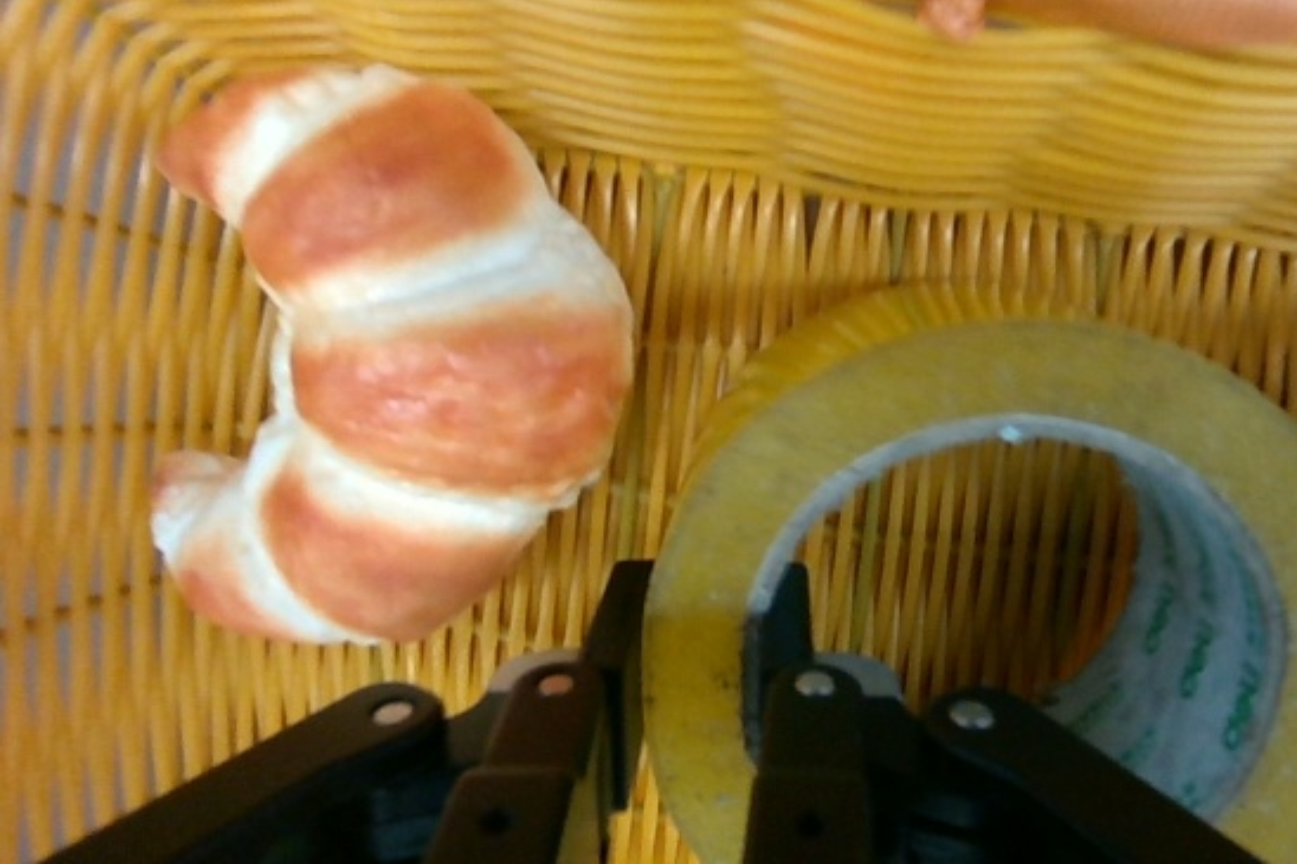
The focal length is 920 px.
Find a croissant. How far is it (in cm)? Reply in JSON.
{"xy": [391, 356], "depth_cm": 13.5}
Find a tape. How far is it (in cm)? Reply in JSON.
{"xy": [1018, 557], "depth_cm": 18.9}
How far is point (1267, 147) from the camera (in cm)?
15.0
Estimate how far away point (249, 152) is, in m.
0.143
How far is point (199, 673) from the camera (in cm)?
18.3
